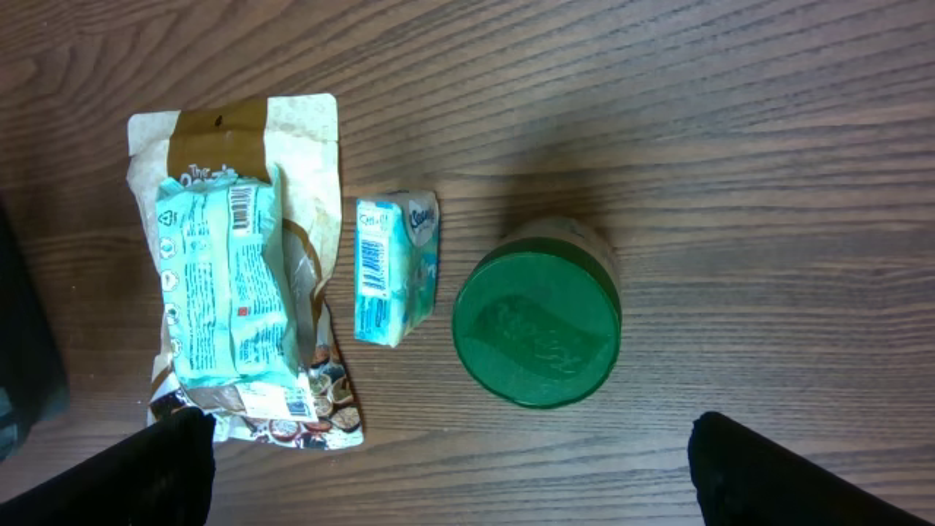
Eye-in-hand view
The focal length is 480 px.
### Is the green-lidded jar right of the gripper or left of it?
right

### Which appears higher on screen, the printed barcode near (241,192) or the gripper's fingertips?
the printed barcode near (241,192)

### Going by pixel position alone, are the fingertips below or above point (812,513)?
above

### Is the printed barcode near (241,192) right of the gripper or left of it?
left

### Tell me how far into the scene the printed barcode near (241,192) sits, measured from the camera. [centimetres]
about 26.7 cm

